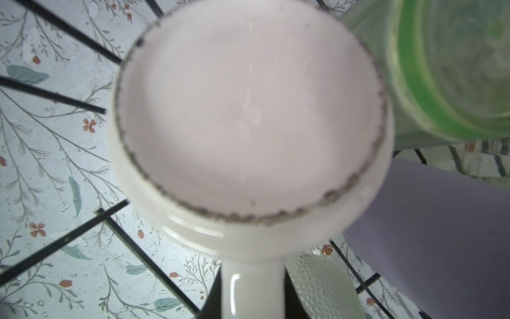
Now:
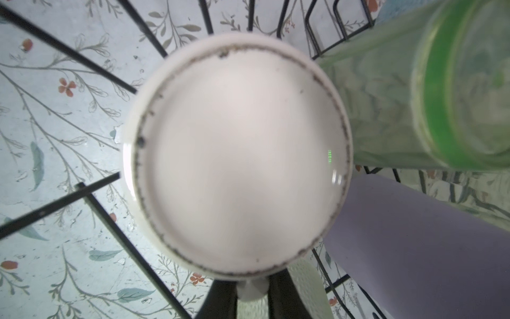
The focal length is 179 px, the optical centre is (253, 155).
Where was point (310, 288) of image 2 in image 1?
[333, 288]
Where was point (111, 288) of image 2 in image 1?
[148, 299]
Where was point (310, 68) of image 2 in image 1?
moved
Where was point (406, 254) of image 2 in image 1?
[430, 242]
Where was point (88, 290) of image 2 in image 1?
[129, 301]
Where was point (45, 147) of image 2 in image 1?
[79, 180]
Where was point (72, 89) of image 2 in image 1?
[93, 126]
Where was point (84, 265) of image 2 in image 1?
[123, 279]
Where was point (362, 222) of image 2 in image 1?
[379, 211]
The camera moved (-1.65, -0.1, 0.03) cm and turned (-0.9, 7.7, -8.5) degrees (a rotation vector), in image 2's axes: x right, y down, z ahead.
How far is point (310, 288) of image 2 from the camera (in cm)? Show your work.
Match in image 1: (333, 288)
Lens distortion: small, but non-square pixels can throw off triangulation
Depth by eye ≈ 13.0 cm
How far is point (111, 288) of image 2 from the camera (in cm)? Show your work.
Match in image 1: (148, 299)
Lens distortion: small, but non-square pixels can throw off triangulation
Depth by eye ≈ 16.2 cm
